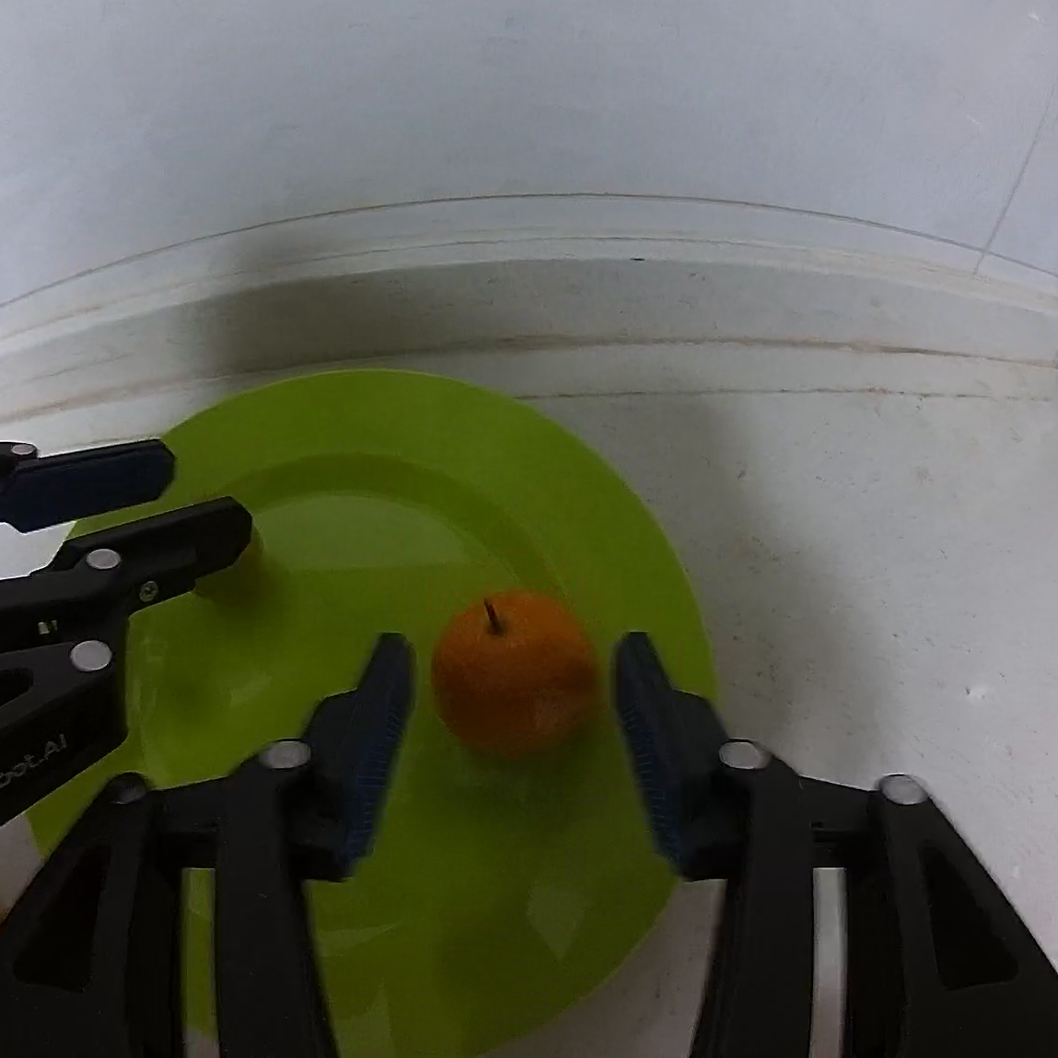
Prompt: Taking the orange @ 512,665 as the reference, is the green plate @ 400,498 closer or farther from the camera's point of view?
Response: farther

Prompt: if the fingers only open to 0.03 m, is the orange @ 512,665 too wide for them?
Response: yes

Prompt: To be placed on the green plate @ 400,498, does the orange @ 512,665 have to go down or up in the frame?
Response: up

